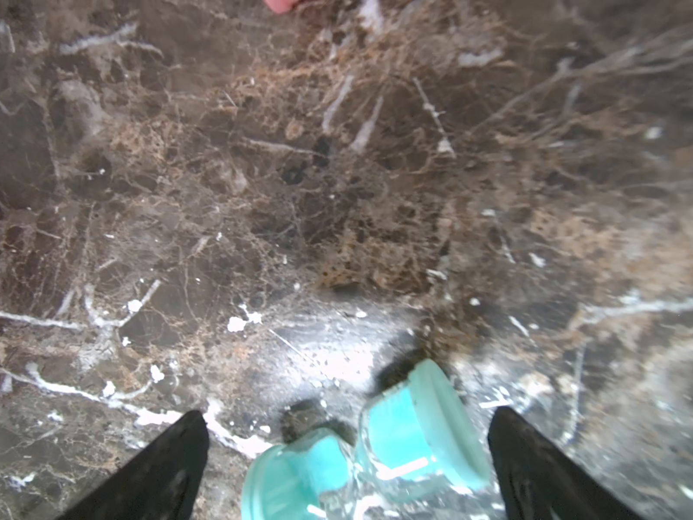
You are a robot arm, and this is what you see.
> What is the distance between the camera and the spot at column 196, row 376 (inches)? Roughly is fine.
roughly 7 in
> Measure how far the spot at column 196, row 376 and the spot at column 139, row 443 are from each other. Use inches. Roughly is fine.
roughly 3 in
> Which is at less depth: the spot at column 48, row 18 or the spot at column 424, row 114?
the spot at column 424, row 114
